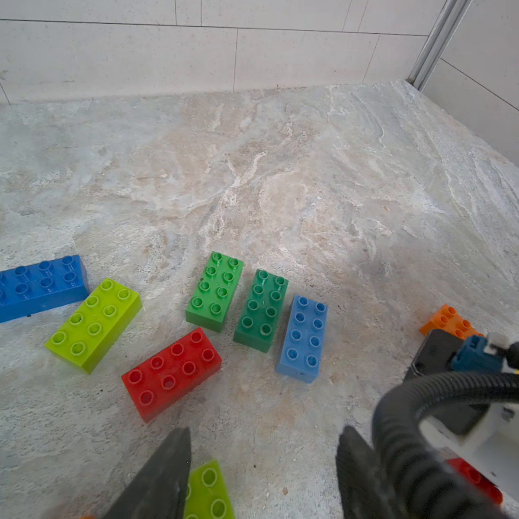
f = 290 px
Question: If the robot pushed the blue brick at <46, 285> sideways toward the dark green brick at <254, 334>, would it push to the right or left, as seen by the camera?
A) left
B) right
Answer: B)

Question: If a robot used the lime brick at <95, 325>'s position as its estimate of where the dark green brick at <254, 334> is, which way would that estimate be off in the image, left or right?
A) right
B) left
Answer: B)

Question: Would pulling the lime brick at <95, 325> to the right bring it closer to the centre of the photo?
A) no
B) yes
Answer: B)

